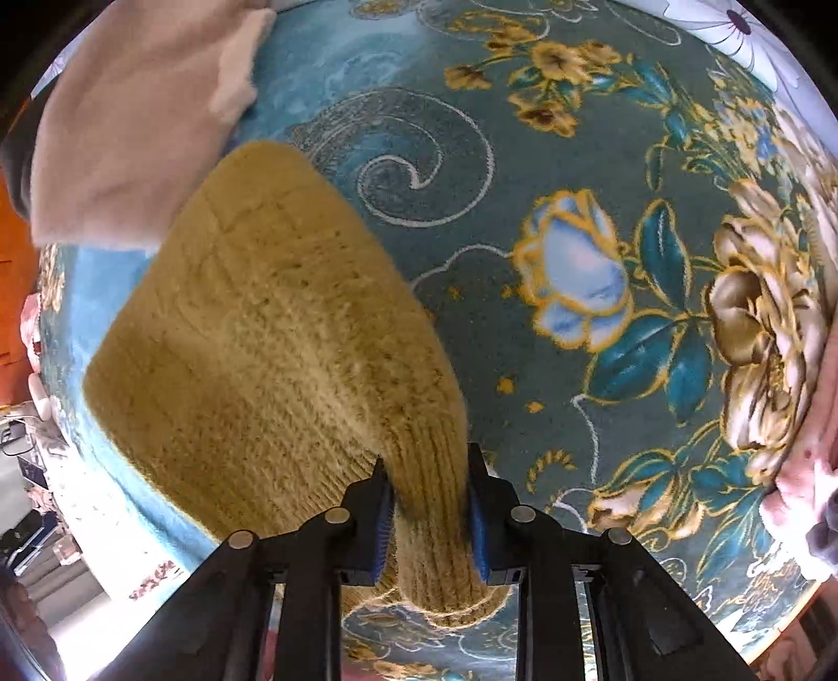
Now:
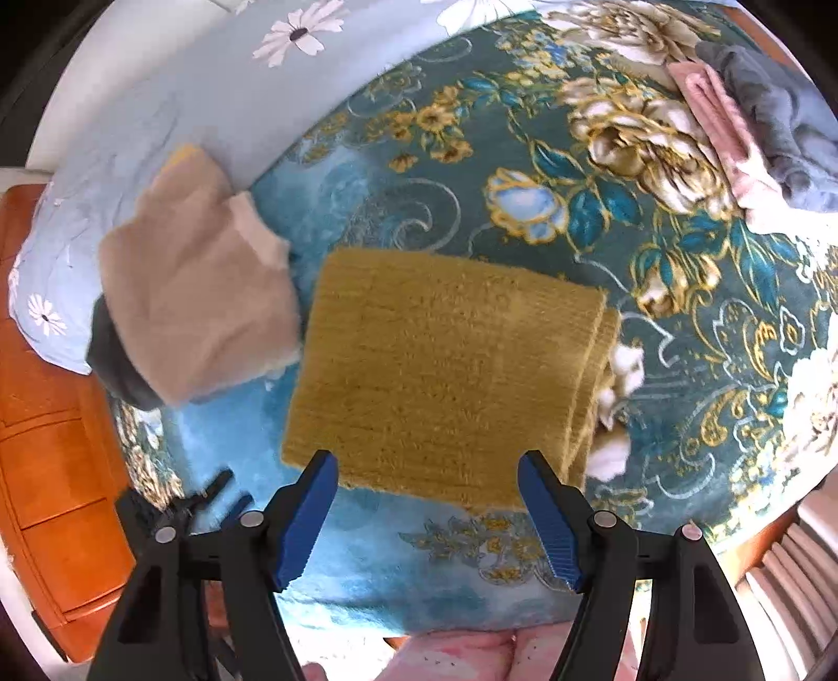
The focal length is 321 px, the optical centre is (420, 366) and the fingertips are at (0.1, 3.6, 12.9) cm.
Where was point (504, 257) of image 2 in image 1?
[481, 316]
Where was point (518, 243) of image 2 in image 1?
[519, 313]
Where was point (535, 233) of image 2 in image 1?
[555, 320]
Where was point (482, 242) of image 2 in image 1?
[471, 267]
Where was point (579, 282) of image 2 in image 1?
[548, 428]
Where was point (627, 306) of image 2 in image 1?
[575, 498]
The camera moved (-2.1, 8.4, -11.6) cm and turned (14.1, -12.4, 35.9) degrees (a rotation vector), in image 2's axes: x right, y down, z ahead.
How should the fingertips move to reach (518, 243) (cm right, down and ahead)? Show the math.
In image 1: (519, 313)
Lens distortion: too large to triangulate
Estimated depth ≈ 26.7 cm
Right of the camera ≈ 8.9 cm
Down from the camera ≈ -11.2 cm
From the fingertips = (right, down, depth) - fingertips = (8.9, -11.2, 26.7) - (0.1, 3.6, 12.9) = (8.8, -14.8, 13.8) cm
Between the fingers? no
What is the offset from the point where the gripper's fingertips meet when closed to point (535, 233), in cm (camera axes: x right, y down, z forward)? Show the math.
In image 1: (555, 320)
Lens distortion: too large to triangulate
Estimated depth ≈ 26.0 cm
Right of the camera ≈ 10.5 cm
Down from the camera ≈ -12.1 cm
From the fingertips = (right, down, depth) - fingertips = (10.5, -12.1, 26.0) - (0.1, 3.6, 12.9) = (10.4, -15.7, 13.1) cm
Between the fingers? no
